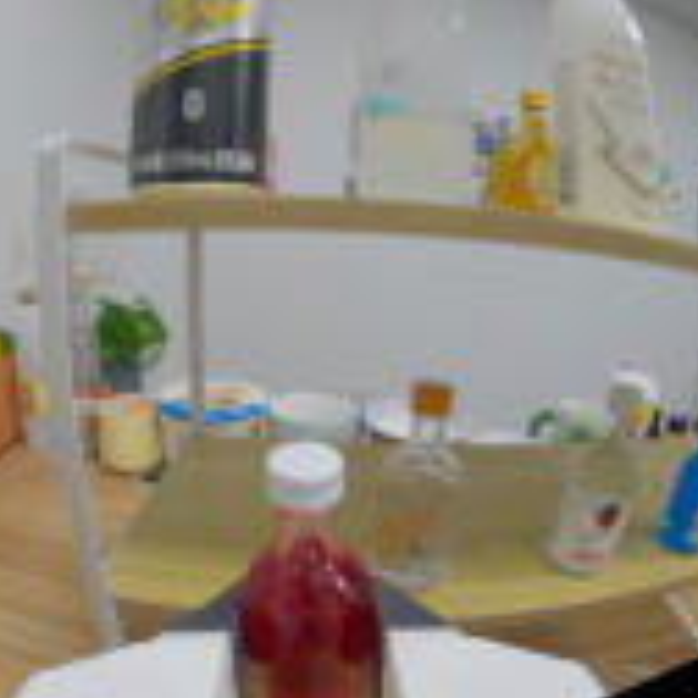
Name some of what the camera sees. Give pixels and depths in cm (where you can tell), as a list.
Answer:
- white cap (628, 396): 20.2 cm
- tall white plastic bottle (606, 91): 15.7 cm
- small yellow bottle (529, 163): 27.5 cm
- two-tier wooden shelf (423, 224): 15.0 cm
- small potted plant (124, 340)
- tall black-and-silver can (202, 47): 14.4 cm

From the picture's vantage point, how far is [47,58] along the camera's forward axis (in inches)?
42.13

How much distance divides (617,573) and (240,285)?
1908 mm

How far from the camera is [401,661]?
0.260ft

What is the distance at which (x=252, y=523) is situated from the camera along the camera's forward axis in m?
0.258

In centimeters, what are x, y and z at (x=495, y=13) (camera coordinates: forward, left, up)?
(175.0, -72.6, 153.0)

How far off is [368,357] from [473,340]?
0.468m

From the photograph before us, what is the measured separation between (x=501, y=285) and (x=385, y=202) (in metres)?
1.998

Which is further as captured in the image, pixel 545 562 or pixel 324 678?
pixel 545 562

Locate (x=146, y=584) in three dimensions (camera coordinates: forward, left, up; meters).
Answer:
(0.193, 0.092, -0.111)

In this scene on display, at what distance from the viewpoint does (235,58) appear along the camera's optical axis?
0.151 m

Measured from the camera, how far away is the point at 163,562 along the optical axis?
0.692 ft

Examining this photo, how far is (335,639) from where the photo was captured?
0.327 ft

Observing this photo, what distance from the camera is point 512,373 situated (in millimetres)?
2116

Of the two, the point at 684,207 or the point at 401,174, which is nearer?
the point at 401,174

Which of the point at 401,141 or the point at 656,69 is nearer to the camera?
the point at 401,141

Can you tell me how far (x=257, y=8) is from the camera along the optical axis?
15.3cm

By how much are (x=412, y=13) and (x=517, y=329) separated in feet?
6.733
